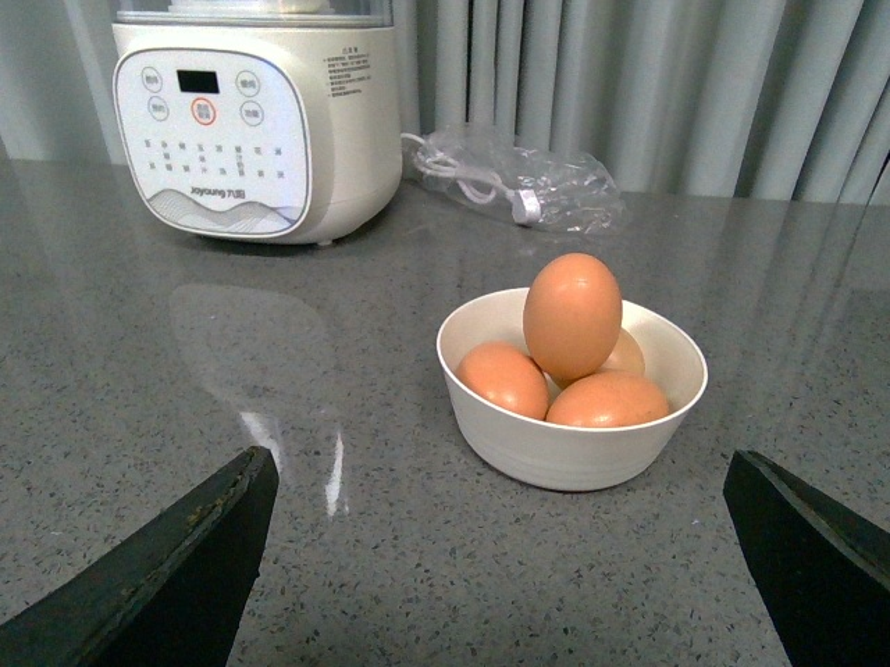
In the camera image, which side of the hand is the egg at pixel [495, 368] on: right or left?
right

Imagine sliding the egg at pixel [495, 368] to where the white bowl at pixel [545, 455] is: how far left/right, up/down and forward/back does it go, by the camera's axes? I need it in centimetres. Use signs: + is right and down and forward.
1.7, 3.2, -3.0

